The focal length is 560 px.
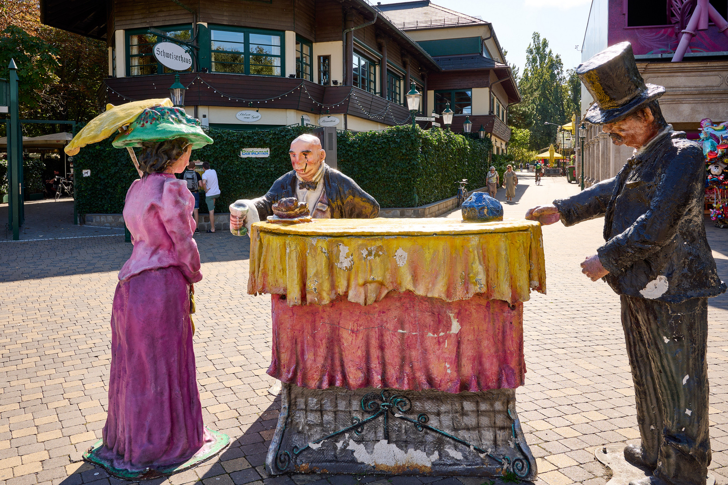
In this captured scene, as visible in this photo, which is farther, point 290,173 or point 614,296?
point 614,296

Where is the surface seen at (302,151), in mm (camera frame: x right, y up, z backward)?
(-414, 611, -3773)

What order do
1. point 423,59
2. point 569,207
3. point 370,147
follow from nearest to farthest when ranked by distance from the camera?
point 569,207 < point 370,147 < point 423,59

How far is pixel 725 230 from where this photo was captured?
14.3 metres

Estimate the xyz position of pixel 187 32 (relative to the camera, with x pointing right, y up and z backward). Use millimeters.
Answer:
(-5635, 6703, -17922)

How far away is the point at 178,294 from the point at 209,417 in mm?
1160

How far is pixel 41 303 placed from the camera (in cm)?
700

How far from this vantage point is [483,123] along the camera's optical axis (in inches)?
1273

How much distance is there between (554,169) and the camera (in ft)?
202

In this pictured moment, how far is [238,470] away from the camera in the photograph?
313cm

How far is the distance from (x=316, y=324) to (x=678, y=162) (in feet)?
6.50

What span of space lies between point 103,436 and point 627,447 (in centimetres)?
302

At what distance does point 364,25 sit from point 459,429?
18309 millimetres

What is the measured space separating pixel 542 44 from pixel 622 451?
3306 inches

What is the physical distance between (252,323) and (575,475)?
13.0 feet

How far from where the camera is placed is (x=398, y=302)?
122 inches

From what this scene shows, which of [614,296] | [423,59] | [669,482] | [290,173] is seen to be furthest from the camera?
[423,59]

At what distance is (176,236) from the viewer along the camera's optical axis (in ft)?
9.86

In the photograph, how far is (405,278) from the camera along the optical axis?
2.88 metres

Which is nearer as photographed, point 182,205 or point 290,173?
point 182,205

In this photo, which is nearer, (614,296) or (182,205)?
(182,205)

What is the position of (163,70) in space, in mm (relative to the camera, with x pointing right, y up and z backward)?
(-6392, 5484, -17875)

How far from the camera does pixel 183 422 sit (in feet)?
10.5
